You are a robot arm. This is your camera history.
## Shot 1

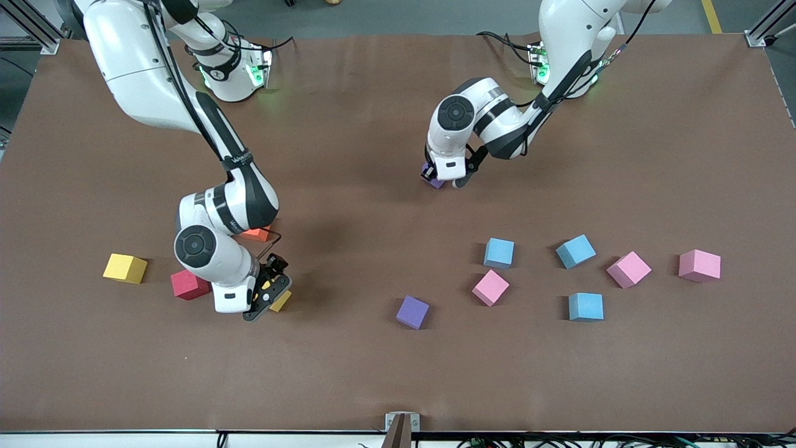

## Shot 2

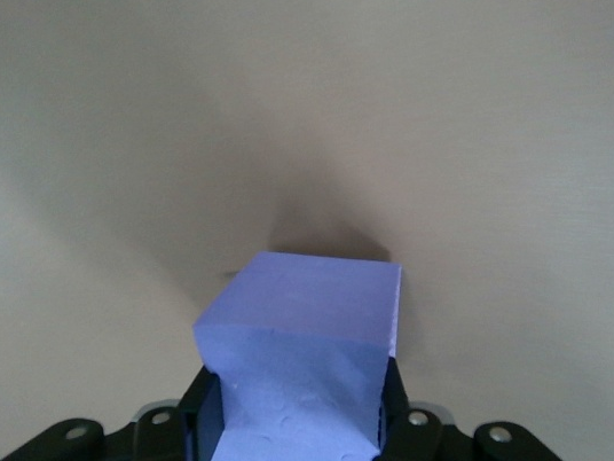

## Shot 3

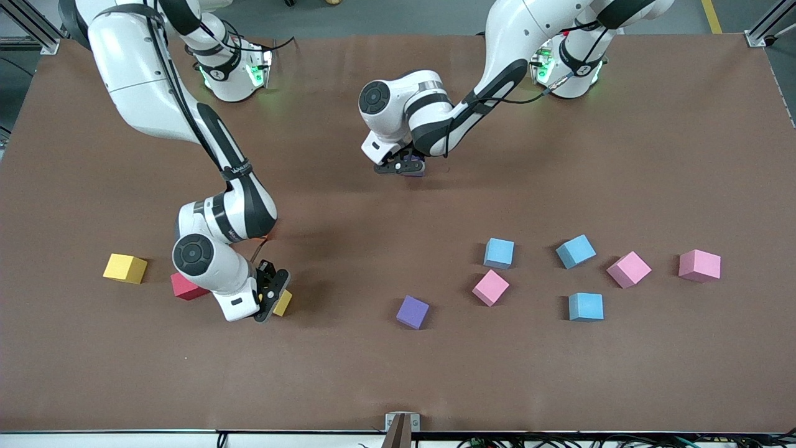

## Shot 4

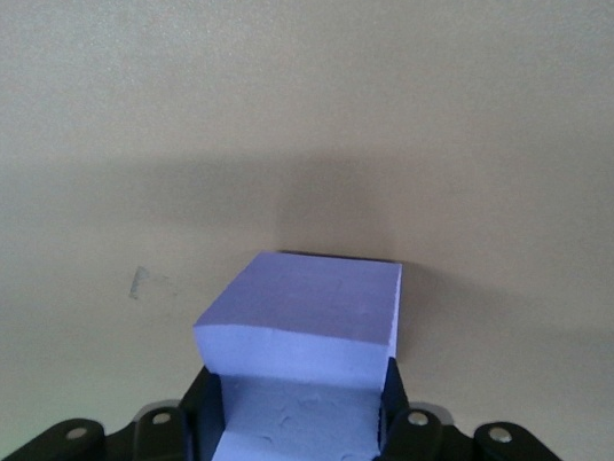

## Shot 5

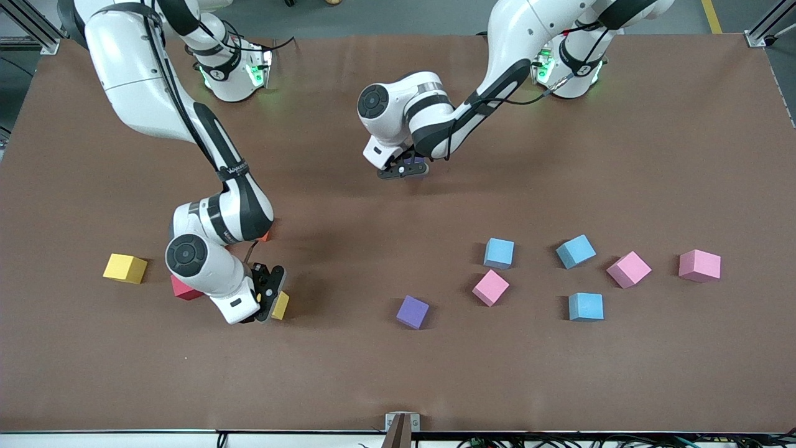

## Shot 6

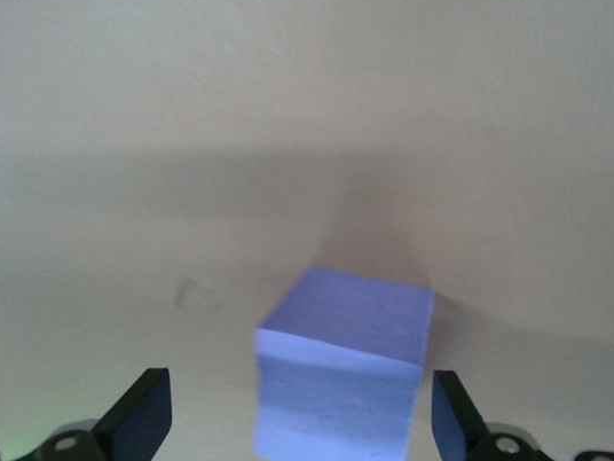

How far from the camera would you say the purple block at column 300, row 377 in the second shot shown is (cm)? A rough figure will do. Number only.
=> 13
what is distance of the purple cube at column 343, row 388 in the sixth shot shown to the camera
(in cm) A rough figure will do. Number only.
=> 15
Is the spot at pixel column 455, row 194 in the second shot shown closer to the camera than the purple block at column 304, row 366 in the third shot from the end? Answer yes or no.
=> no
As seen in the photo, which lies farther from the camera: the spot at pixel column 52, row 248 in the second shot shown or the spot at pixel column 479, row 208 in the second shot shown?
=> spot at pixel column 52, row 248 in the second shot shown
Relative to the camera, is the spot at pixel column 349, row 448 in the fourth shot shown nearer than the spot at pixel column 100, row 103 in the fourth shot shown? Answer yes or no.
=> yes
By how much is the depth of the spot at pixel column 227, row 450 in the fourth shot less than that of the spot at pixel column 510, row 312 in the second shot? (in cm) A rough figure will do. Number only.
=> 3
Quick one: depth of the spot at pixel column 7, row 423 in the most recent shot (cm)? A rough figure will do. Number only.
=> 33
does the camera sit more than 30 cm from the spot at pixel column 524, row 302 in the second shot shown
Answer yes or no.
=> no
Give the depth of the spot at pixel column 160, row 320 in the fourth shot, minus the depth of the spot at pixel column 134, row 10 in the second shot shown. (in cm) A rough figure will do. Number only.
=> 5
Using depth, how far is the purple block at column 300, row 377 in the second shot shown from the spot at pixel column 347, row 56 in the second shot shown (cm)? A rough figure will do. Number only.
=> 12
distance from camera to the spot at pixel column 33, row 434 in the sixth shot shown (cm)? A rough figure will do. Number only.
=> 32
